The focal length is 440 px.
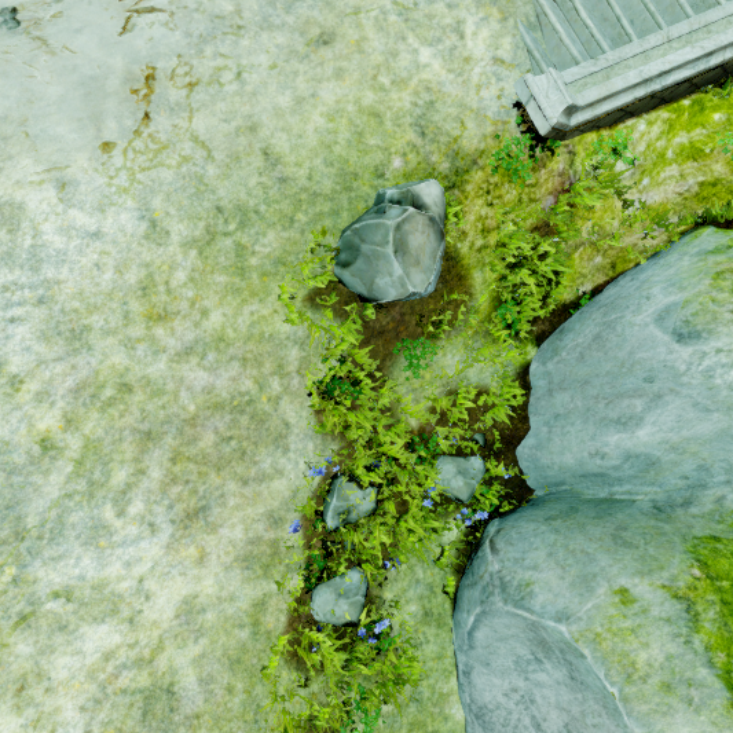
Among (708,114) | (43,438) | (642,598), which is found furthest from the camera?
(708,114)

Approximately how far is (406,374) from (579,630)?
302 cm

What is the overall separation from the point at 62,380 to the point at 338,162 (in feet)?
11.4

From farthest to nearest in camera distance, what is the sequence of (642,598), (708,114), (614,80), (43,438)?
(708,114)
(614,80)
(43,438)
(642,598)

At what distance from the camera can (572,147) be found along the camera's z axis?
5.30 m

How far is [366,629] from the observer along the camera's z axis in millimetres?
5152

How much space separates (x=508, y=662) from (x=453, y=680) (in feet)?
4.34

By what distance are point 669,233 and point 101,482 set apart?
280 inches

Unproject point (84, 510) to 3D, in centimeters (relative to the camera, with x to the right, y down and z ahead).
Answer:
(-265, 134, 431)

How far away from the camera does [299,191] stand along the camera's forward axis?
15.2 ft

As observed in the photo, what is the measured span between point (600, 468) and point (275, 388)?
3658mm

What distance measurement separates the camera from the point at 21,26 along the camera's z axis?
4104mm

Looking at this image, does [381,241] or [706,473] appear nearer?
[381,241]

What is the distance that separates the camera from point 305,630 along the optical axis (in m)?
4.85

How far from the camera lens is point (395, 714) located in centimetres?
522

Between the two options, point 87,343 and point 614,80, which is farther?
point 614,80

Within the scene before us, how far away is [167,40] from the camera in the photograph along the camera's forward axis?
4.29 m

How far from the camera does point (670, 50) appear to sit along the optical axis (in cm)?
491

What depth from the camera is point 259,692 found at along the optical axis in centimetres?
468

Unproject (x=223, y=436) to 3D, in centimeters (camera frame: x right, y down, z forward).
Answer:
(-150, 72, 473)

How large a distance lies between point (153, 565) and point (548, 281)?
18.3ft

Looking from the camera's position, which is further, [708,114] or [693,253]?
[708,114]

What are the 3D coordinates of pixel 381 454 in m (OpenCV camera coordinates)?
(0.19, 1.05, 5.39)
